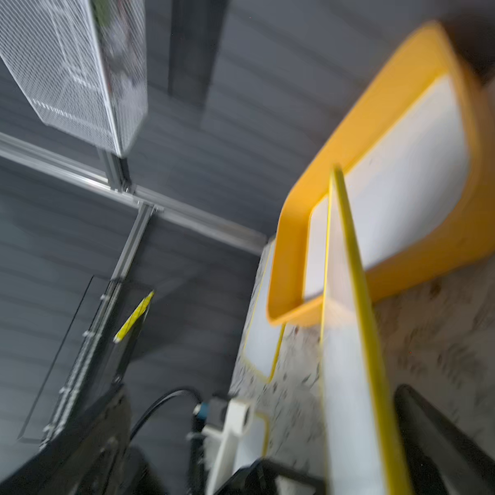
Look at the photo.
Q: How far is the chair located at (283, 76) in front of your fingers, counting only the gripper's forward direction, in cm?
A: I can't tell, because I don't see any chair.
